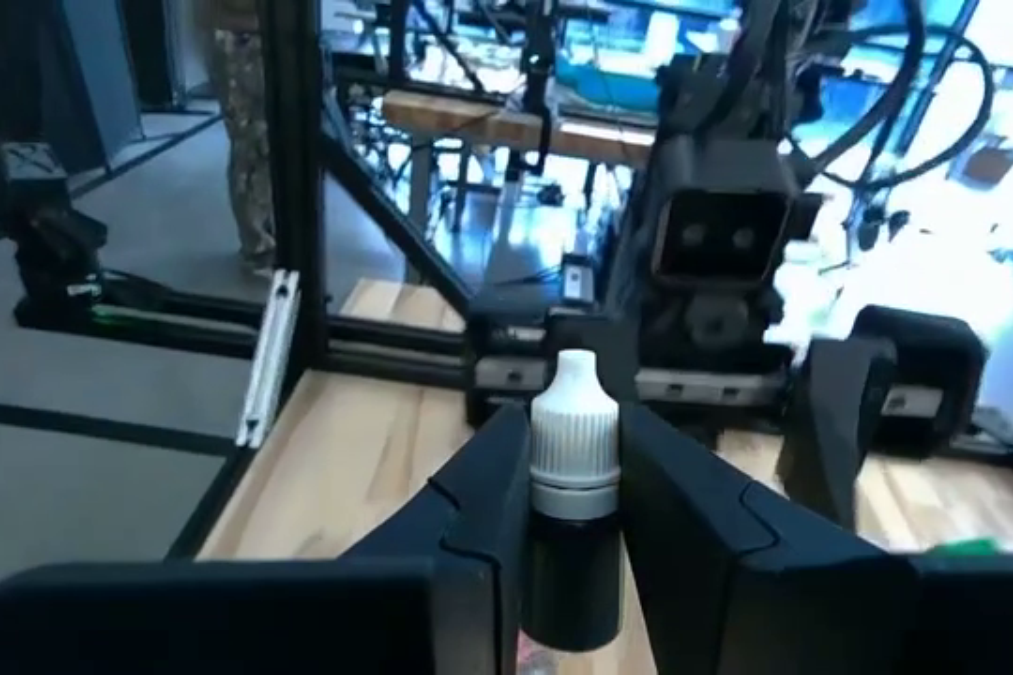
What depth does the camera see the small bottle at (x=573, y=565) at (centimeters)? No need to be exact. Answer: 9 centimetres
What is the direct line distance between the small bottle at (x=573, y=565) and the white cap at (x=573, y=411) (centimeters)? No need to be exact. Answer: 2 centimetres
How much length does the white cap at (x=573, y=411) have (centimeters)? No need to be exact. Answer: 3 centimetres
